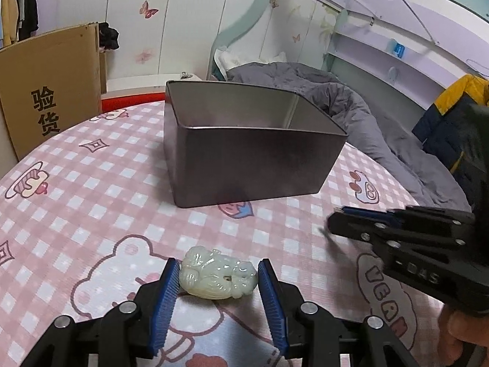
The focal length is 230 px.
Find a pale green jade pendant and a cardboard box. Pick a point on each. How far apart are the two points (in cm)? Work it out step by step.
Pale green jade pendant: at (218, 279), depth ≈ 11.6 cm
Cardboard box: at (48, 87), depth ≈ 60.1 cm
Offset across the image ≈ 82.9 cm
Depth offset = 60.1 - 11.6 = 48.5 cm
Straight-line distance = √(offset across the image² + depth offset²) = √(82.9² + 48.5²) = 96.0 cm
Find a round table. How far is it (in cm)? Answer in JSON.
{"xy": [70, 209], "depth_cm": 14.8}
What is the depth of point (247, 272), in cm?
12.2
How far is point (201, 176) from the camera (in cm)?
15.1
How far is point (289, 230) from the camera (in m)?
0.171
